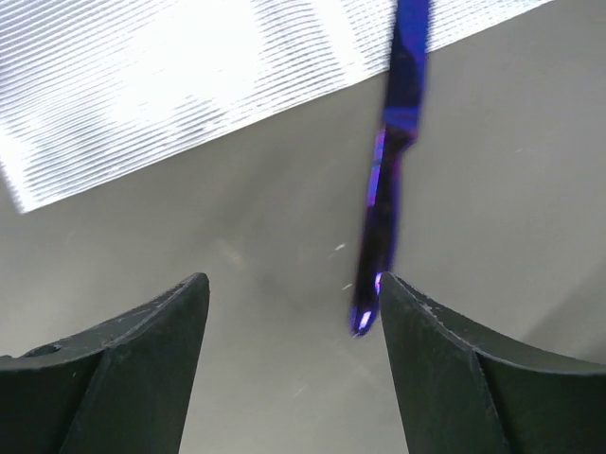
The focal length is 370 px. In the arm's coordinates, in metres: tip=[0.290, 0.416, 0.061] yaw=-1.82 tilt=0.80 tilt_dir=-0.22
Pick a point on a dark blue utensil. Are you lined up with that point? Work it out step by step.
Dark blue utensil: pixel (393, 142)
Going straight down, the gripper lands at: (296, 263)
Offset right in the picture: about 0.047 m
Offset up in the picture: about 0.062 m
Picture right, in the arm's axes = (cos(yaw), sin(yaw)) = (cos(-1.82), sin(-1.82)) = (-0.247, -0.969)
Picture up, in the arm's axes = (-sin(yaw), cos(yaw)) = (0.969, -0.247)
Move = offset right * picture right + offset up * picture up = 0.047 * (-0.247, -0.969) + 0.062 * (0.969, -0.247) = (0.048, -0.061) m
Target = tip + move = (0.290, 0.416) + (0.048, -0.061) = (0.338, 0.355) m
Length of the move = sqrt(0.048^2 + (-0.061)^2) = 0.078 m
Lined up (within 0.02 m)? 0.078 >= 0.02, so no
